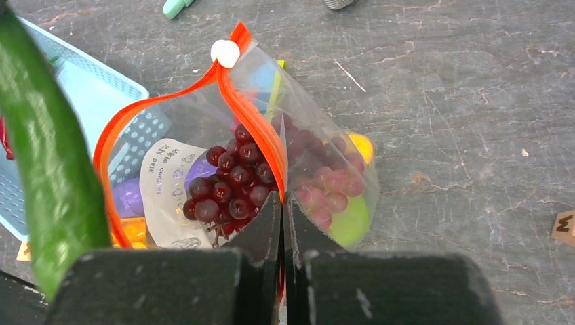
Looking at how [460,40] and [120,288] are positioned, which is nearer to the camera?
[120,288]

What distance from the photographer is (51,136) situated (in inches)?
4.72

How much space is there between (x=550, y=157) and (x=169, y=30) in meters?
0.56

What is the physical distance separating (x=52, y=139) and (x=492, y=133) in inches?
16.53

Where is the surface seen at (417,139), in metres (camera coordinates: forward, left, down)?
(0.364, -0.164, -0.031)

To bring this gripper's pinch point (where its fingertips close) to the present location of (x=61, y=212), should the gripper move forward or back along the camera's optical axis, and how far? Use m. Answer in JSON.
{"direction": "back", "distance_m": 0.027}

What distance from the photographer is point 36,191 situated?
0.396 feet

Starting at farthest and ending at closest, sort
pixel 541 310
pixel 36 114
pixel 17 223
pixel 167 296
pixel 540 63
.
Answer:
pixel 540 63 > pixel 17 223 > pixel 541 310 > pixel 36 114 > pixel 167 296

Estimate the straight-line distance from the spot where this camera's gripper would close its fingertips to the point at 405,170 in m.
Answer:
0.25

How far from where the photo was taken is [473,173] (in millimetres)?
342

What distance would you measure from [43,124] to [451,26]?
0.47 meters

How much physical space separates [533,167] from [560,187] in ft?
0.11

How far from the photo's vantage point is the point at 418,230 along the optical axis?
0.33m

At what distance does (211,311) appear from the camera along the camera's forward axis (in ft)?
0.10

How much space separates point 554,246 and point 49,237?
0.43 meters

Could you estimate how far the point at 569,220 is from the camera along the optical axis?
29.4 cm

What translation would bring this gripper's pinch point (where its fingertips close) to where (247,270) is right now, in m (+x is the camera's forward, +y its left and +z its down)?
(-0.110, 0.004, -0.002)

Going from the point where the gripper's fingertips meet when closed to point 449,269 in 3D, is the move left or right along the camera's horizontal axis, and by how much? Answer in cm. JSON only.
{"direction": "right", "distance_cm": 2.0}

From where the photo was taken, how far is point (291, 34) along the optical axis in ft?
1.46

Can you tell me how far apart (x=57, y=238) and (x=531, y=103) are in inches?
18.70

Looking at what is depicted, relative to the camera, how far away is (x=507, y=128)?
352 mm

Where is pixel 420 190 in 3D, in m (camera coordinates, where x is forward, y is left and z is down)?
(0.344, -0.159, 0.032)

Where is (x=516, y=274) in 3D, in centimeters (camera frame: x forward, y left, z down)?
(30.4, -24.1, 11.6)

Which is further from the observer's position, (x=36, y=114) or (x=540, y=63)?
(x=540, y=63)

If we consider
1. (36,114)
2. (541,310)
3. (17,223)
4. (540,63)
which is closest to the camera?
(36,114)

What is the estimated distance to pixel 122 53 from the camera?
18.96 inches

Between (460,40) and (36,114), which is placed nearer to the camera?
(36,114)
